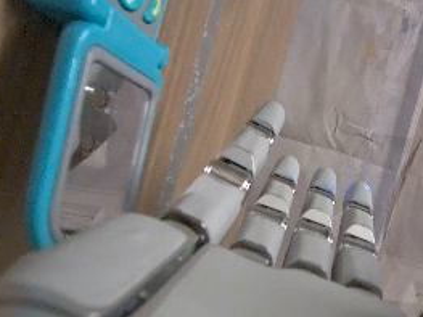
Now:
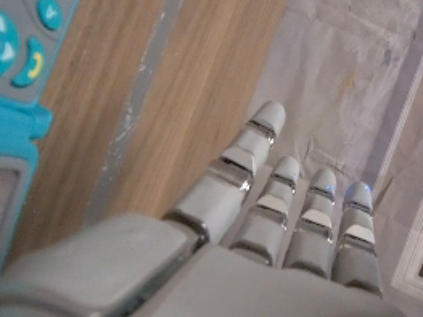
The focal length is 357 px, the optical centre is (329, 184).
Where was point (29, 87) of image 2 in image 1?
[153, 24]
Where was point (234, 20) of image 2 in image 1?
out of view
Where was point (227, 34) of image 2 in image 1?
[262, 11]
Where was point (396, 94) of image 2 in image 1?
[416, 59]
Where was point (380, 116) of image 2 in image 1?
[403, 83]
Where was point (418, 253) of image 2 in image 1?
out of view
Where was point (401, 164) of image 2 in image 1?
out of view
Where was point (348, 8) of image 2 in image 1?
out of view
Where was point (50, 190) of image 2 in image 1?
hidden
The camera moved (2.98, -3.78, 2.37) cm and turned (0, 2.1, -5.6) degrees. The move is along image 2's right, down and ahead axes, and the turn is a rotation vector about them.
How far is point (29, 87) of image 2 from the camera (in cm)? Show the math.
Same point in image 1: (153, 24)
Lens distortion: small, but non-square pixels can throw off triangulation
Depth by eye ≈ 12.1 cm
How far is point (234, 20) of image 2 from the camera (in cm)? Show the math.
Same point in image 1: out of view, so can't triangulate
Depth by eye ≈ 33.2 cm
